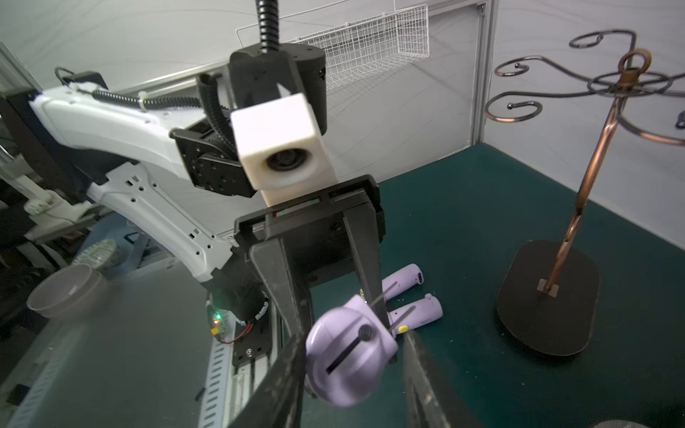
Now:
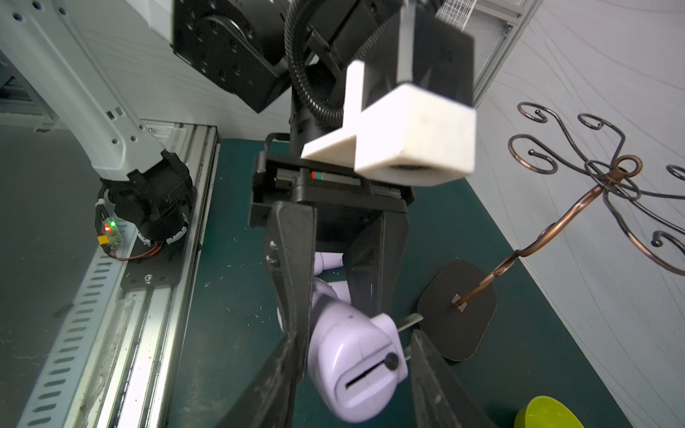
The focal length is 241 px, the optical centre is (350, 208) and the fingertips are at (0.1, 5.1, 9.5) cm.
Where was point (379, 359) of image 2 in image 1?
[354, 336]
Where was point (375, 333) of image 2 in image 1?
[343, 312]
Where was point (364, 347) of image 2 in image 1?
[332, 328]
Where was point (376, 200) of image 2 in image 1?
[335, 205]
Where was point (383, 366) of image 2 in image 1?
[361, 342]
